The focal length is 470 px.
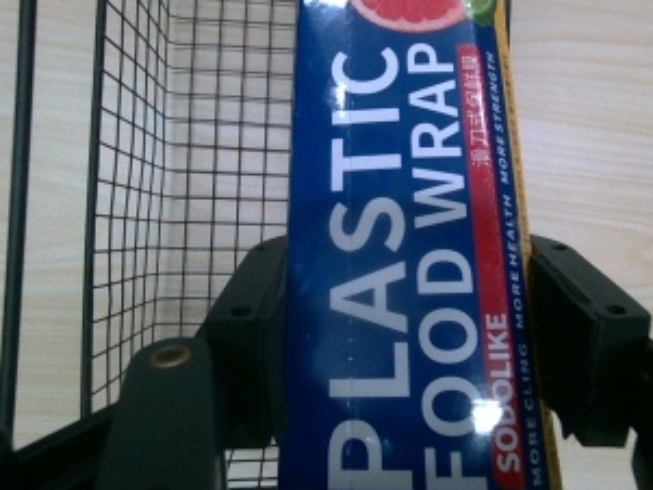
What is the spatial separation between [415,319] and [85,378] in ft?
0.469

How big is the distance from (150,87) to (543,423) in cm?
24.0

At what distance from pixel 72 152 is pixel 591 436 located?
0.257 metres

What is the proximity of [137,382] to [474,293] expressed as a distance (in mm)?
52

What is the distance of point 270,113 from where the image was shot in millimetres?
250

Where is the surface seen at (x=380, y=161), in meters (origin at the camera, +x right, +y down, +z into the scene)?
(0.010, -0.015, 0.084)

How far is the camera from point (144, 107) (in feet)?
0.804

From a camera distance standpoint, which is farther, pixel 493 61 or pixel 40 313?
pixel 40 313

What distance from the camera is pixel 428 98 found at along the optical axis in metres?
0.087

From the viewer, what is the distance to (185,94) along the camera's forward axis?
0.248 metres

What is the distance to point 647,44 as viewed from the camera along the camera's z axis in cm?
25.4

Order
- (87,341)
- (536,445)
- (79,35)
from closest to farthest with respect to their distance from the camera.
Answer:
(536,445)
(87,341)
(79,35)

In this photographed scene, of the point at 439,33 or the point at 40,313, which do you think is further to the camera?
the point at 40,313

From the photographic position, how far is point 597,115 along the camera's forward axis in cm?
25.4

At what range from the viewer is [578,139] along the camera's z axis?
0.833 feet

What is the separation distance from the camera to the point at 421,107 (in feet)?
0.283

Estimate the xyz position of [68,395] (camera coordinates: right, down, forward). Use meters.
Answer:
(-0.131, 0.077, 0.251)

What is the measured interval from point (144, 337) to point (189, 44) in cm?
15.2

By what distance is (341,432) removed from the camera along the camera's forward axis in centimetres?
7.3

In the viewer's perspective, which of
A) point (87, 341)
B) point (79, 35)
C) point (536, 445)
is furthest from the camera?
point (79, 35)

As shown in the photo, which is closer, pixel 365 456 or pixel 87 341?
pixel 365 456

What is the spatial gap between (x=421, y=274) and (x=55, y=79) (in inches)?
9.60

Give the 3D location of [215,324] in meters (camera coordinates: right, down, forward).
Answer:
(-0.016, 0.012, 0.072)
